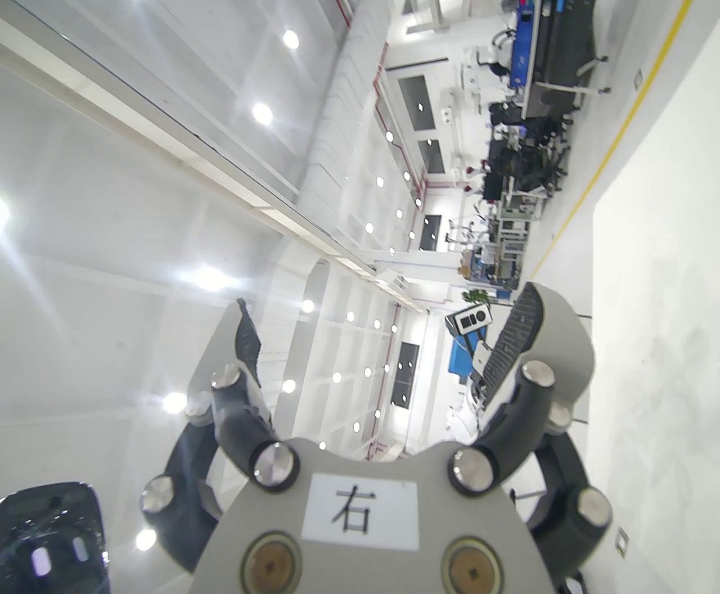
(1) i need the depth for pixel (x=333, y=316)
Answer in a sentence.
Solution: Pixel (x=333, y=316) has a depth from the camera of 5.25 metres.
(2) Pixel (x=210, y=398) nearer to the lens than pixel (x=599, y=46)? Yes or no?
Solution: yes
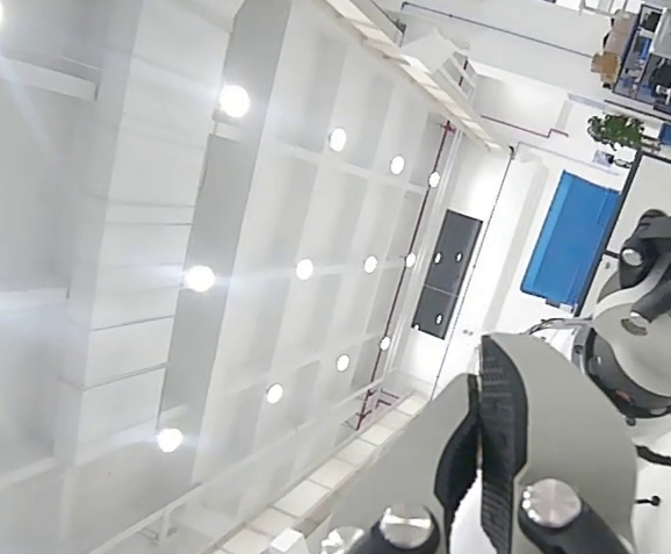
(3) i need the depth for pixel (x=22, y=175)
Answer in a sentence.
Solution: Pixel (x=22, y=175) has a depth from the camera of 3.57 metres.
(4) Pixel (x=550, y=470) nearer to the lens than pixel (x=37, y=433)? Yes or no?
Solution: yes
